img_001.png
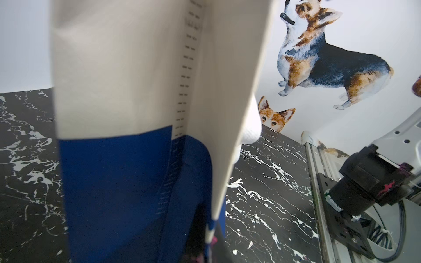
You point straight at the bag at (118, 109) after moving 1.4 inches to the left and 2.7 inches up.
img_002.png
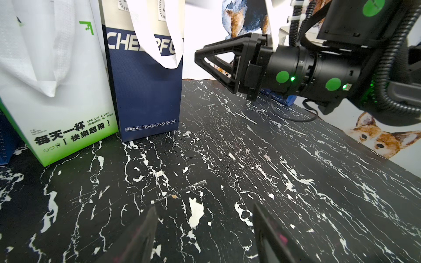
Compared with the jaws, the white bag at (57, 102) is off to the left.
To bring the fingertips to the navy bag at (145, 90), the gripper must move 4.1 inches to the left, 1.1 inches up and 7.6 inches forward.
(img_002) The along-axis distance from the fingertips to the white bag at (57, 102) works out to 5.2 inches.
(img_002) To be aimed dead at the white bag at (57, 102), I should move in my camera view up.
